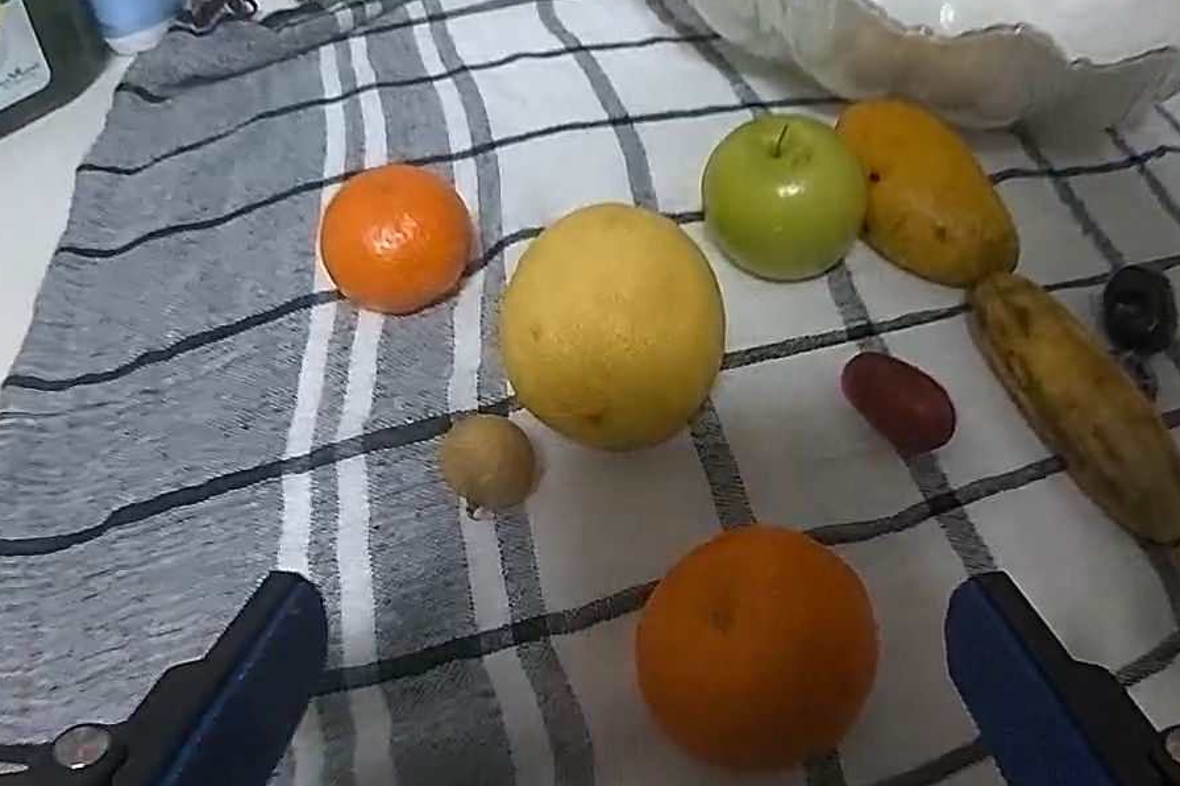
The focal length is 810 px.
Does the green apple have a width smaller than 9 centimeters? Write 1 for yes and 0 for no.
1
In this wrist-camera image, is the green apple closer to the camera than the large orange seen at (759, 640) or farther from it?
Farther
In the image, going from the green apple to the large orange seen at (759, 640), is the direction up or down?
Down
